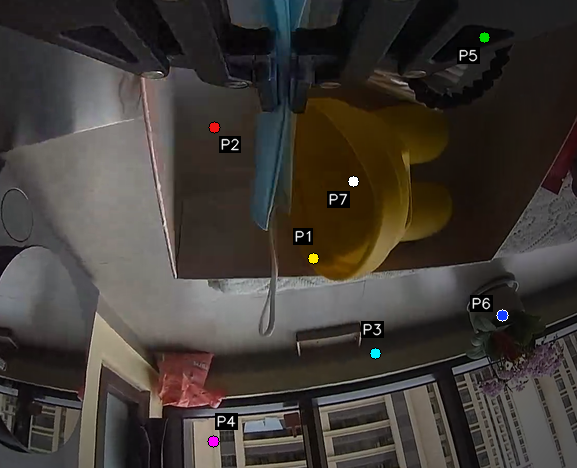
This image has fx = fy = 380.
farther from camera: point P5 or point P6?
Point P6

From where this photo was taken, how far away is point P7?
About 0.5 feet

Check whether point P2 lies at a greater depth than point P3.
No

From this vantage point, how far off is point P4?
About 5.4 feet

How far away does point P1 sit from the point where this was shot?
About 0.6 feet

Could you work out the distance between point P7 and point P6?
About 5.3 feet

